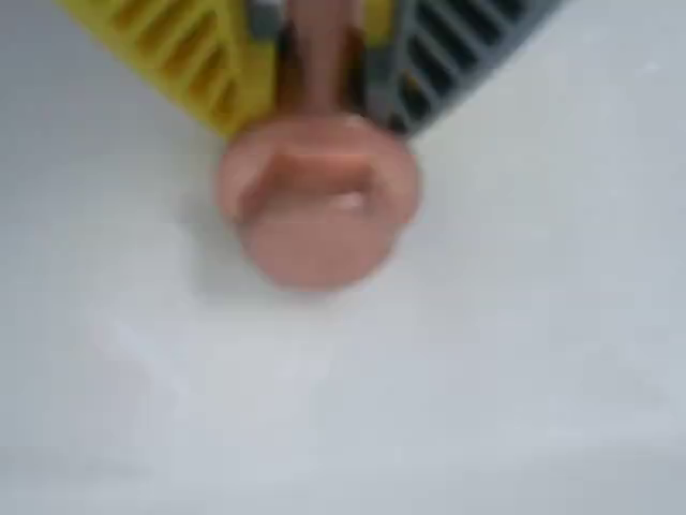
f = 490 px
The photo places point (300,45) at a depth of 8.7 cm.
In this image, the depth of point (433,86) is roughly 8.0 cm.
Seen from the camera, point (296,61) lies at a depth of 8.7 cm.
